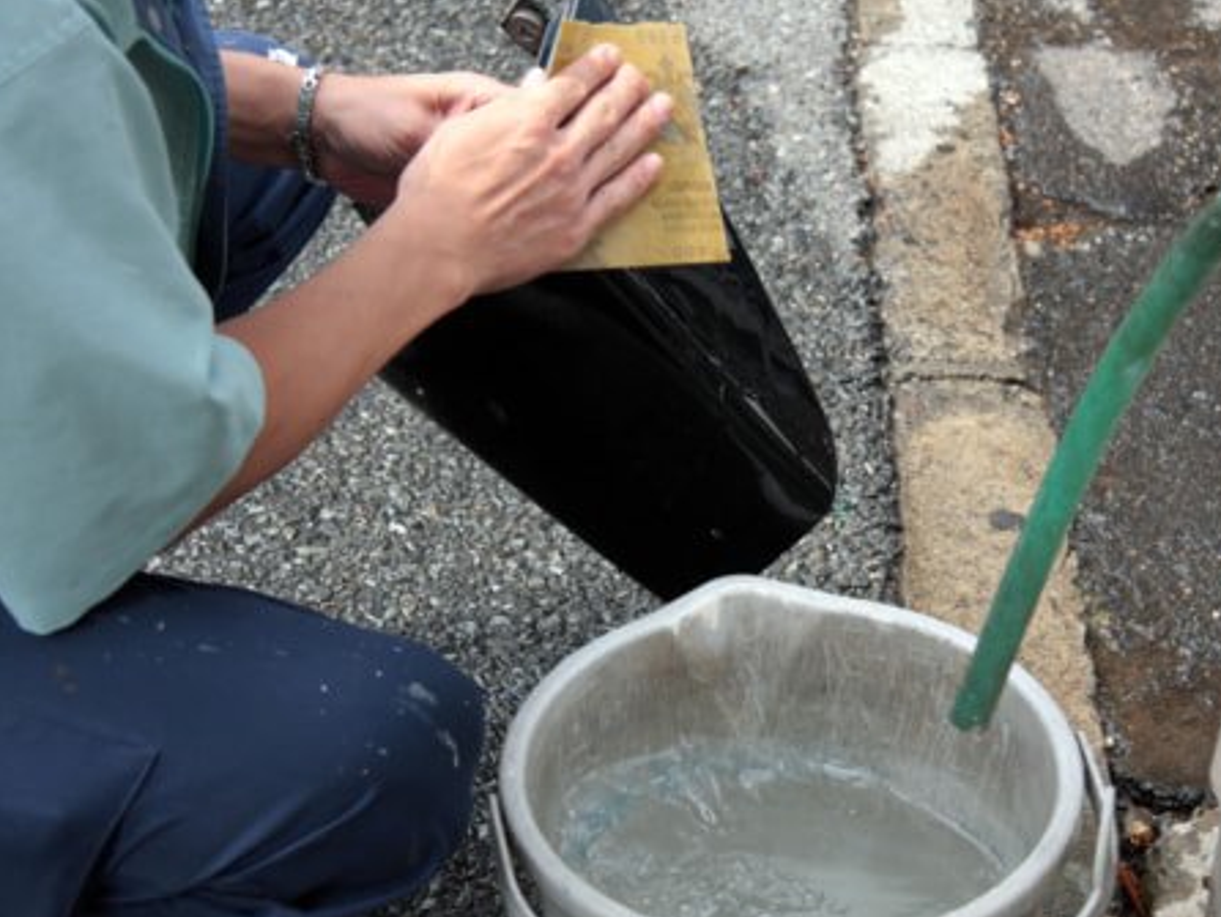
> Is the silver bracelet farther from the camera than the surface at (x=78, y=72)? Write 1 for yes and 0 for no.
1
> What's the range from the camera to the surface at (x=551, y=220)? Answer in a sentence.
The surface at (x=551, y=220) lies at roughly 1.22 m from the camera.
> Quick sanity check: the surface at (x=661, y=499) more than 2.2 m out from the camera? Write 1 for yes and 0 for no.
0
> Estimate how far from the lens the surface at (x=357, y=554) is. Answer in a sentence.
The depth of the surface at (x=357, y=554) is 1.59 m.
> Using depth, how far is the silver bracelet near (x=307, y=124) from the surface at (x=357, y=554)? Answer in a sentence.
Taking depth into account, the silver bracelet near (x=307, y=124) and the surface at (x=357, y=554) are 0.32 m apart.
